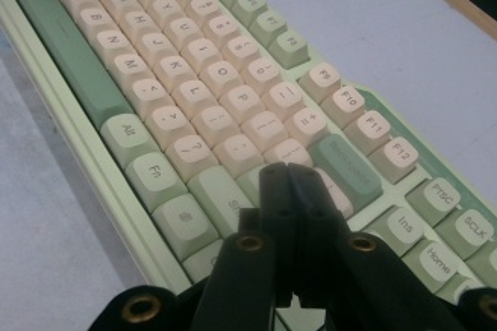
Prompt: Report the longest visible dimension of the large green key.
A) 36 millimetres
B) 75 millimetres
C) 8 millimetres
D) 17 millimetres
Response: A

Prompt: Tell me the distance from the camera to the large green key.
A) 148 millimetres
B) 69 millimetres
Response: A

